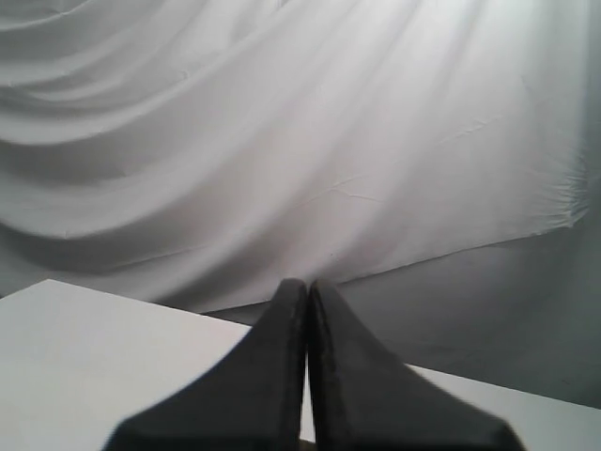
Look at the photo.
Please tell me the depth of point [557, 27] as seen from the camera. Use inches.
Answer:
Around 34.4 inches.
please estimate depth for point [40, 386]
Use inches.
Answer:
30.0 inches or so.
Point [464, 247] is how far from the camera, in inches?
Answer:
Point [464, 247] sits about 39.2 inches away.
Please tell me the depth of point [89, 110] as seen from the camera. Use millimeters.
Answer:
Estimated at 1265 millimeters.
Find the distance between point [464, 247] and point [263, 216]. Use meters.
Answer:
0.467 meters
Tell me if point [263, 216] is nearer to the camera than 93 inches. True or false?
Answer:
True
